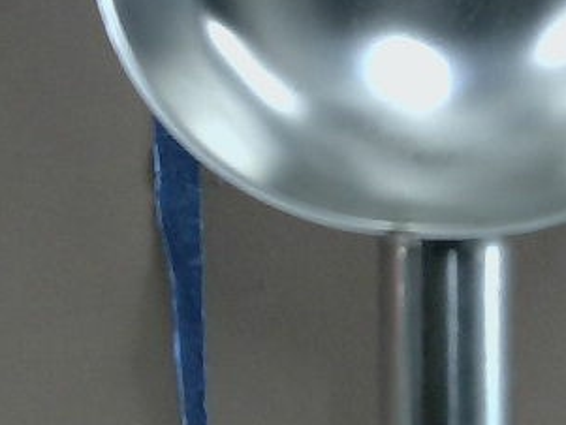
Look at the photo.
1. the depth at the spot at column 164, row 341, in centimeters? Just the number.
20.3
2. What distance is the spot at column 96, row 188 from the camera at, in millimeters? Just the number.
199
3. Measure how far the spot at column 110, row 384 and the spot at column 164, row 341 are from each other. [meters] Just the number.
0.016
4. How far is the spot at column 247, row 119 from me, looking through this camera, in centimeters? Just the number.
13.3
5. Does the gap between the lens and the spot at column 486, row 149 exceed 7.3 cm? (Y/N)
Y.
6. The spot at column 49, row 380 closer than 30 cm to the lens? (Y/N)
Y.
